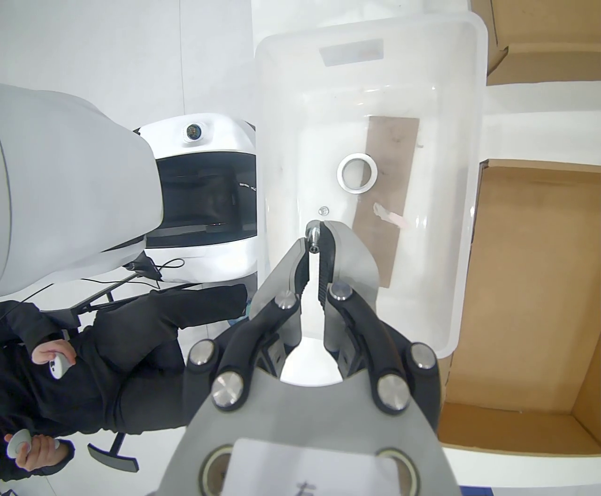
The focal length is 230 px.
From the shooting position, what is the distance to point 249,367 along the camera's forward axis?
0.07 m

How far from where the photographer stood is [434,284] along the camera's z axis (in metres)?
0.28

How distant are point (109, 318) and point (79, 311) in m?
0.21

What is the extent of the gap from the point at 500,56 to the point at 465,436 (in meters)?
0.41

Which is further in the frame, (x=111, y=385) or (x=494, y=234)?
(x=111, y=385)

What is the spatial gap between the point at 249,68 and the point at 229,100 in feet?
0.56

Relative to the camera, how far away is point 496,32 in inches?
7.51

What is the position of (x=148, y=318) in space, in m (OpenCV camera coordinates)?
(-0.523, 0.271, 0.705)

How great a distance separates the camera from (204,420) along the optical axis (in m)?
0.05

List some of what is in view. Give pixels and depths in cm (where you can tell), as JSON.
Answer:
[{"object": "brown strip", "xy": [391, 150], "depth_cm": 27.7}, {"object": "white ring", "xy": [356, 189]}, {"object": "small metal bolt", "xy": [314, 234], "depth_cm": 12.5}, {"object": "small round fastener", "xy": [324, 209], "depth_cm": 30.6}]

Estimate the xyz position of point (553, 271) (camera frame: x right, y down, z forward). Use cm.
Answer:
(28.8, 4.2, 25.1)

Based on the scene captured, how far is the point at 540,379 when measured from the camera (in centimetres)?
27.0

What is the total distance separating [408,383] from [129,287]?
4.510 feet

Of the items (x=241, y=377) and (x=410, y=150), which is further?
(x=410, y=150)

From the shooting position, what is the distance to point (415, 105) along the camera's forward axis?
26.4 cm

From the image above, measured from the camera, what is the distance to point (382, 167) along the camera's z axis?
0.28 metres

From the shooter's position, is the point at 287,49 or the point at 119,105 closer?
the point at 287,49

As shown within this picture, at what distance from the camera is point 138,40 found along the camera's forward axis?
3.616 ft
